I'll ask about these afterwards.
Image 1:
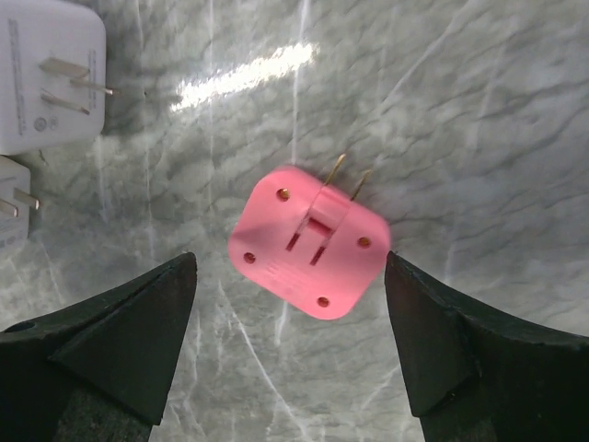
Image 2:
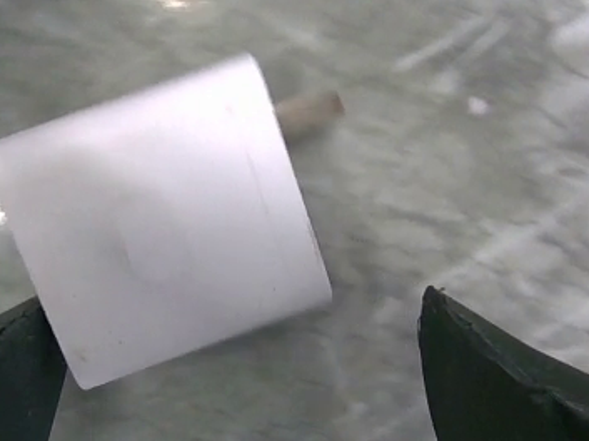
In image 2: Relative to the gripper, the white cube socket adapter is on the left.
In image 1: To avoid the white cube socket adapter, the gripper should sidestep right.
